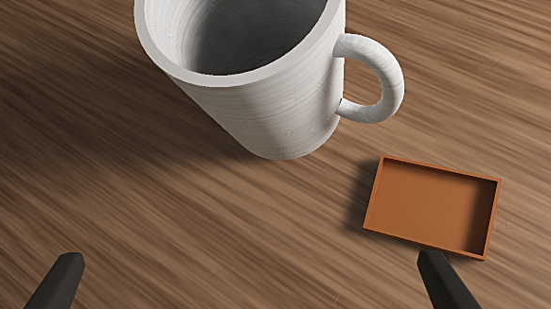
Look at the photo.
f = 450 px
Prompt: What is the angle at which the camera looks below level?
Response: about 69 deg

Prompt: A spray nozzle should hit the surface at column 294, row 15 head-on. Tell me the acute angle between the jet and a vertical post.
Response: about 87 deg

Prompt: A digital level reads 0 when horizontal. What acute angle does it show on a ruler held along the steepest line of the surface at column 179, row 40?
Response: about 87 deg

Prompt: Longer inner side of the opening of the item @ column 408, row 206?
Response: about 2.4 inches

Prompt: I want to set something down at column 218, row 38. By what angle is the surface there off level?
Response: about 87 deg

